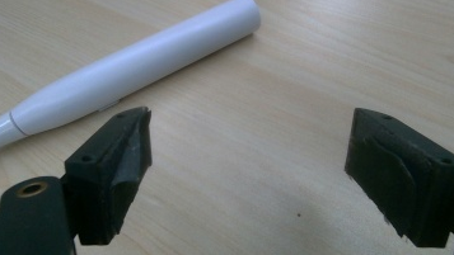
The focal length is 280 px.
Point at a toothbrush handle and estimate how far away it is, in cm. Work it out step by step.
Pixel: (139, 69)
Edges: (18, 125), (255, 6)
Span in pixels = sqrt((255 - 18)^2 + (125 - 6)^2) = 265 px
True span ≈ 15.2 cm
Depth = focal length * true span / span in pixels = 280 * 15.2 / 265 = 16.1 cm
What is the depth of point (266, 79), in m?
0.173
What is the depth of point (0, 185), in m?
0.140
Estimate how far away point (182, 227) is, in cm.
12.9
